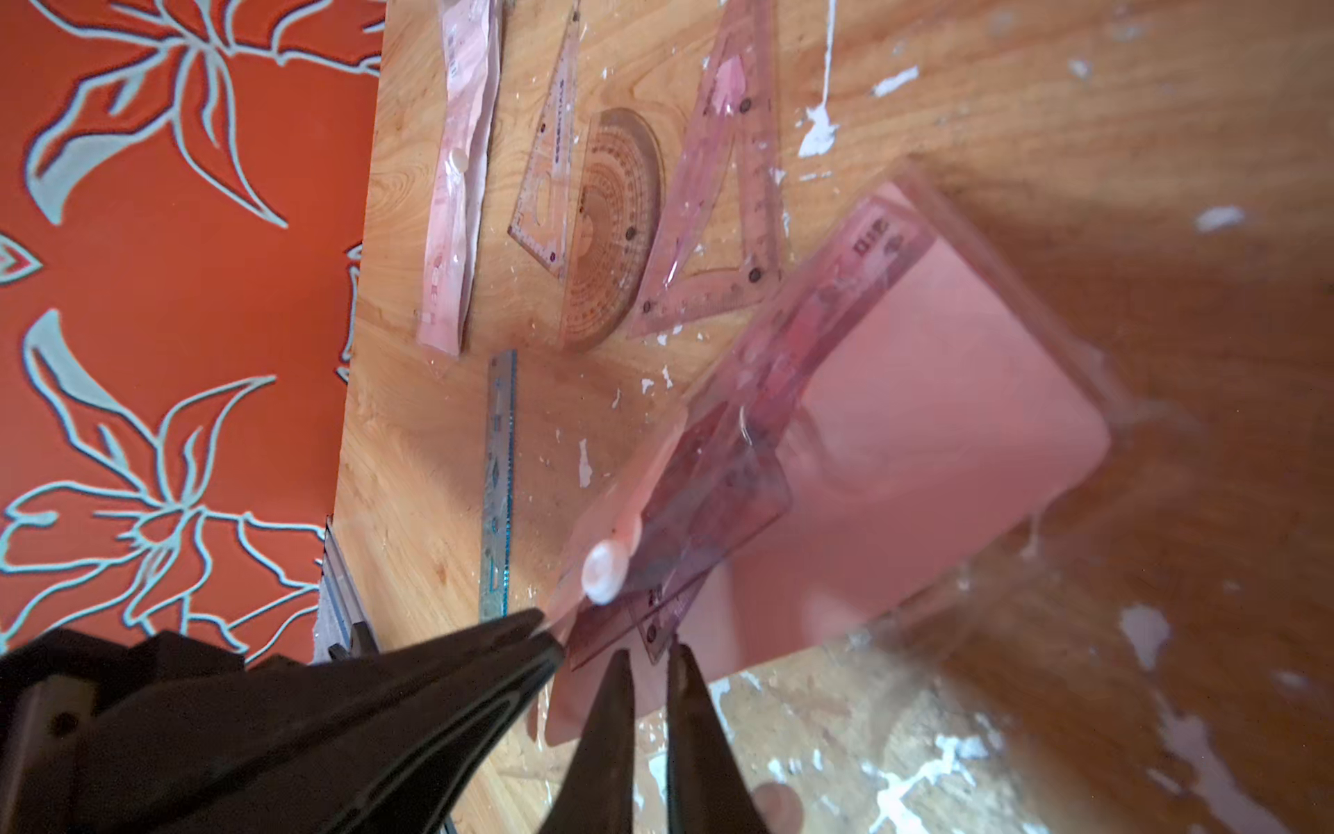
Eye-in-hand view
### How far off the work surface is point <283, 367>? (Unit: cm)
Roughly 5.6 cm

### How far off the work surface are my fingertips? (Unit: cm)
Roughly 5.1 cm

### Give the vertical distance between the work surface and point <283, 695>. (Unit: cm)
Roughly 10.6 cm

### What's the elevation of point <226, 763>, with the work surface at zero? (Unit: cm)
Roughly 11.4 cm

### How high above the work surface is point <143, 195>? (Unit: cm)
Roughly 17.6 cm

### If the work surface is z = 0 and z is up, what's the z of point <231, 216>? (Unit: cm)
Roughly 11.2 cm

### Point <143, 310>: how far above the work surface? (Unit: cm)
Roughly 17.1 cm

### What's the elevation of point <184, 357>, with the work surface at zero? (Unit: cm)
Roughly 13.9 cm

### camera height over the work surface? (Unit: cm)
Roughly 12.0 cm

